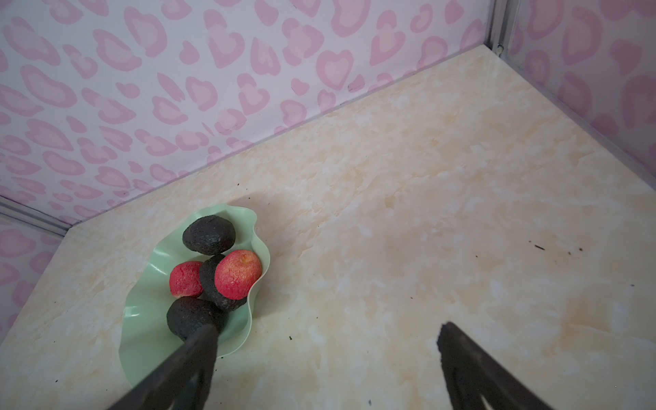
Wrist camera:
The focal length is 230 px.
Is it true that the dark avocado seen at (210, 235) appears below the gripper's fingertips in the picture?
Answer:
Nope.
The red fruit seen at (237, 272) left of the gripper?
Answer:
yep
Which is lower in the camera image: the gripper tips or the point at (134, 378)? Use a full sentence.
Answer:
In the camera image, the point at (134, 378) appears lower than the gripper tips.
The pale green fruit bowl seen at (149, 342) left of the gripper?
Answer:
yep
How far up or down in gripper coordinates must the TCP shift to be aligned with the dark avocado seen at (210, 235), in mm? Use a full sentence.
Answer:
The up/down offset of the dark avocado seen at (210, 235) from the tool axis, in the gripper frame, is 84 mm down.
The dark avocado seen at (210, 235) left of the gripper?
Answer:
yep
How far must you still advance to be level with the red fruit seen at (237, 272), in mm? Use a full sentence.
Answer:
The approach-axis offset between the TCP and the red fruit seen at (237, 272) is 151 mm.
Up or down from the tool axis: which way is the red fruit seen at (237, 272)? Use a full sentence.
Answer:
In gripper coordinates, pointing straight at the red fruit seen at (237, 272) requires the gripper to move down.
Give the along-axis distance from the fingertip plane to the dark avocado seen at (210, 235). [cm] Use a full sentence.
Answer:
For the fingertips to be even with the dark avocado seen at (210, 235), the arm must advance 19.7 cm.
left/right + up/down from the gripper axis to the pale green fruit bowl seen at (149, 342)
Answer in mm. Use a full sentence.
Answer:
To center the pale green fruit bowl seen at (149, 342) on the tool axis, the gripper moves 228 mm to the left and 196 mm down.
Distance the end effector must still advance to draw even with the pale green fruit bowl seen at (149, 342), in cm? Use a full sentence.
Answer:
The approach-axis offset between the TCP and the pale green fruit bowl seen at (149, 342) is 13.2 cm.
